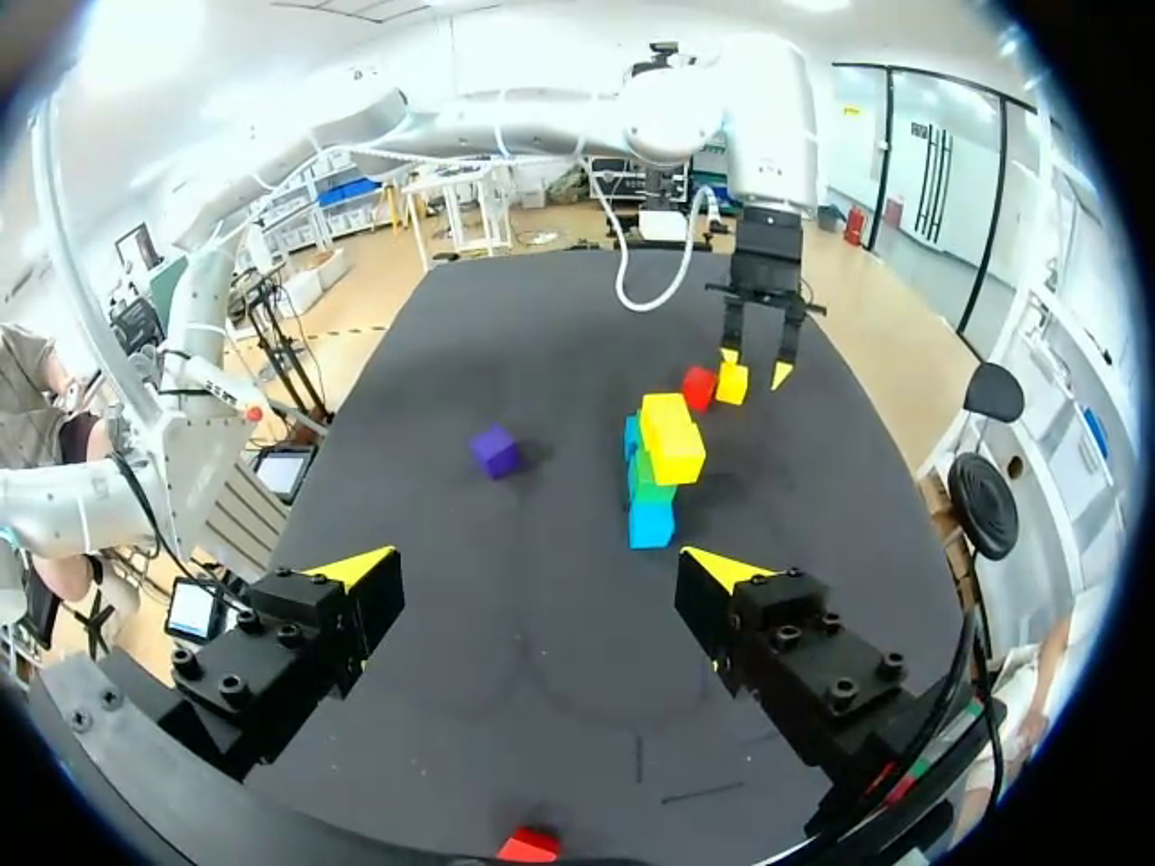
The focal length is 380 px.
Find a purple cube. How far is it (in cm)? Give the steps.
Position in the image: (495, 450)
Endpoints: (485, 433), (509, 471)
Size in the image = √((509 - 485)² + (471 - 433)²) = 45 px
True size ≈ 4.1 cm
Depth = focal length · true size / size in the image = 380 · 4.1 / 45 = 34.6 cm
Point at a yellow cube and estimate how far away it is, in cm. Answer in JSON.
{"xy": [731, 374], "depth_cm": 37.7}
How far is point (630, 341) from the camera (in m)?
0.474
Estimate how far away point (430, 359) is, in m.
0.482
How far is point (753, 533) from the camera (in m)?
0.279
